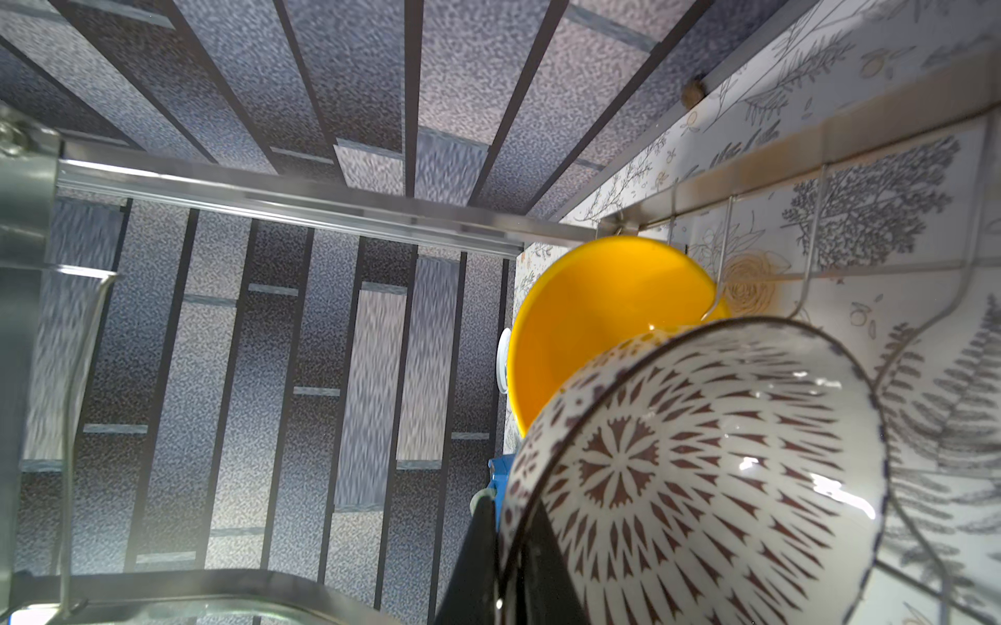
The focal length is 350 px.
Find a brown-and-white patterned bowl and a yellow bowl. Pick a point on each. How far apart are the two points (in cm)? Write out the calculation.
Brown-and-white patterned bowl: at (700, 465), depth ≈ 13.1 cm
Yellow bowl: at (623, 285), depth ≈ 17.0 cm
Difference across the image ≈ 6.8 cm
Depth difference = 17.0 − 13.1 = 3.9 cm
Total distance = √(difference across the image² + depth difference²) = √(6.8² + 3.9²) = 7.8 cm
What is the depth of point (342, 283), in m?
0.618
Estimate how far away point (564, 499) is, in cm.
12.1
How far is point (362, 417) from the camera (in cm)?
60.8
